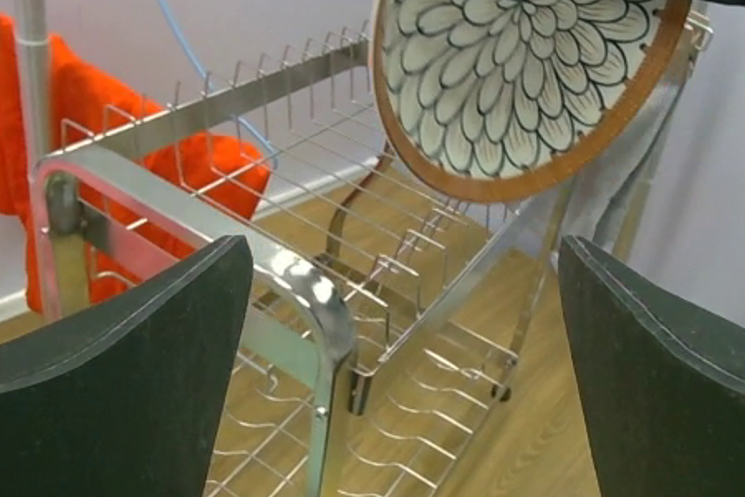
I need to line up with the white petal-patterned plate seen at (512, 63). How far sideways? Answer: right 5 centimetres
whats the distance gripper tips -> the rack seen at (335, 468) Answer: roughly 22 centimetres
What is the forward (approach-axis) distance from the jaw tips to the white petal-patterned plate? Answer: roughly 19 centimetres
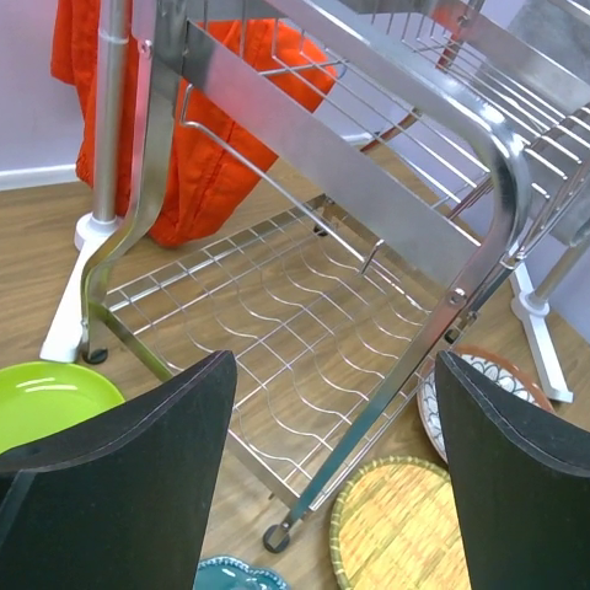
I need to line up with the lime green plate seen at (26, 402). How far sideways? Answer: left 29 centimetres
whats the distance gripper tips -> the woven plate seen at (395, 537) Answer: roughly 40 centimetres
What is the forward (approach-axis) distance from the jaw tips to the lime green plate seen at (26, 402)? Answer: roughly 13 centimetres
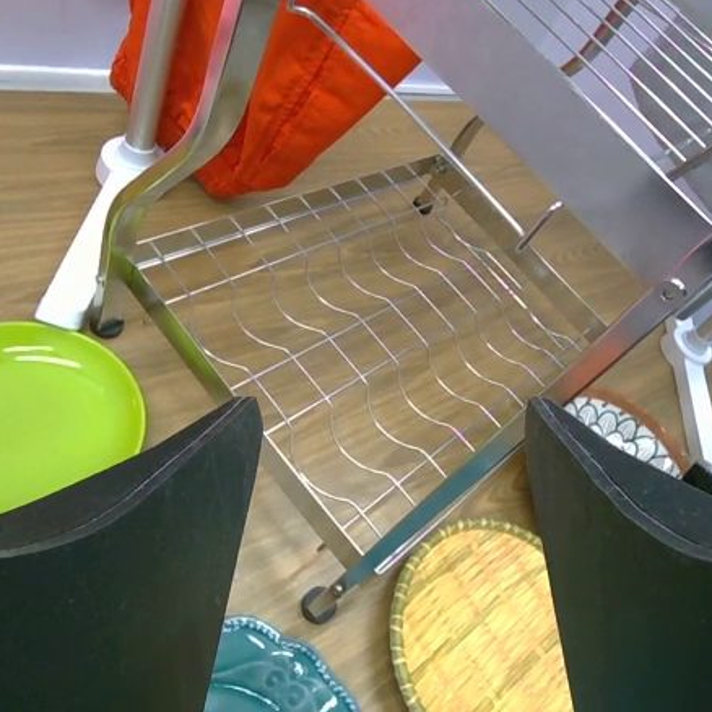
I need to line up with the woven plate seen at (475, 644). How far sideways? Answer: right 5 centimetres
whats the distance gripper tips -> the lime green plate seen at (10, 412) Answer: roughly 38 centimetres
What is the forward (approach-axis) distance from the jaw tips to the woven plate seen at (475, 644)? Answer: roughly 4 centimetres
